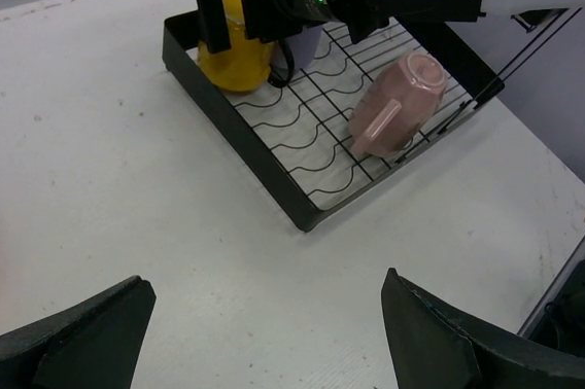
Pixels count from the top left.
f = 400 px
As the camera sees it, how much left or right, up or down, and forward or back does the rack at pixel (x=288, y=132) need to travel to get to the pink mug at pixel (x=405, y=96)?
right: 0.125 m, up: 0.021 m and back: 0.073 m
Is the width of the pink mug shorter than 0.042 m? Yes or no?
no
